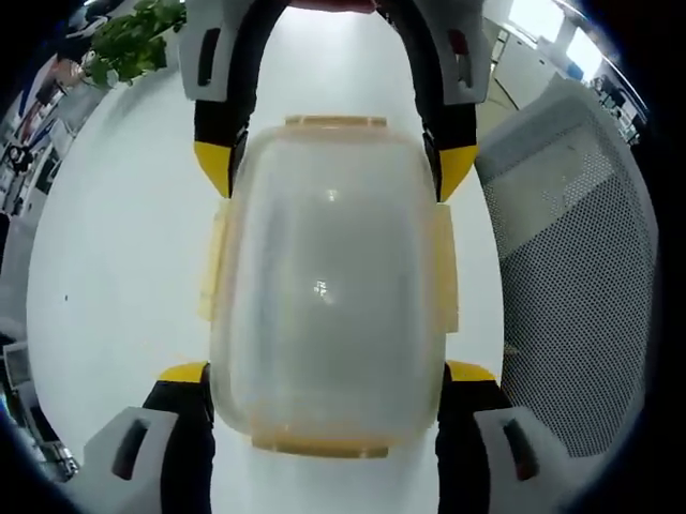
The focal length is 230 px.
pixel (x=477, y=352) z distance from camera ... 15.2 centimeters.
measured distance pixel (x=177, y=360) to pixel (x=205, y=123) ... 18.8 centimeters.
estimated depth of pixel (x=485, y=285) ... 16.7 centimeters.
